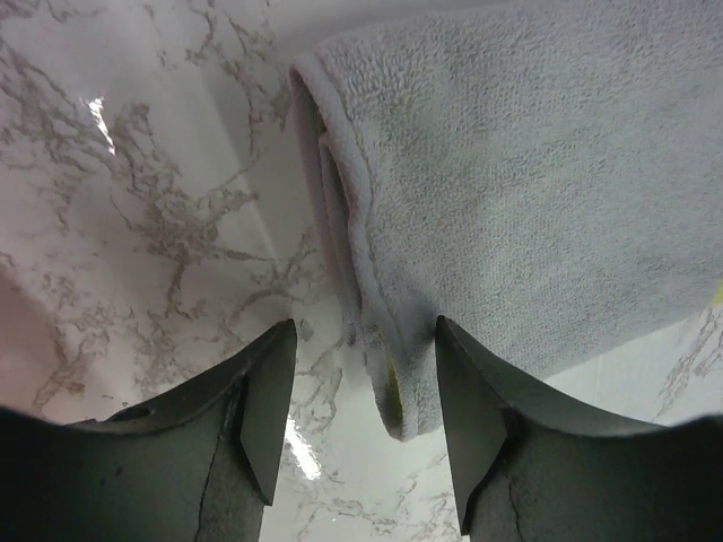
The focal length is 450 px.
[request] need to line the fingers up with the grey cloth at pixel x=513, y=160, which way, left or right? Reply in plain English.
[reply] It's right for the grey cloth.
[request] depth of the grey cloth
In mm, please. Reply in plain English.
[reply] It's 129 mm away.
